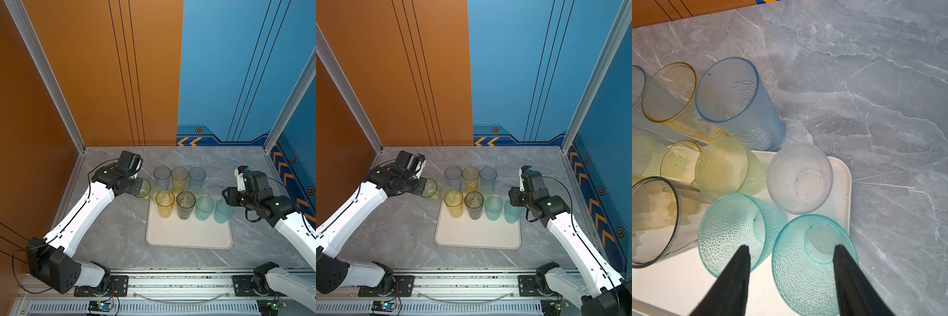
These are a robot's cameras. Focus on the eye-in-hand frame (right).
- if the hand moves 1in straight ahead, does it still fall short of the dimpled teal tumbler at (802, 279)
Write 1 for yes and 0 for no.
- 1
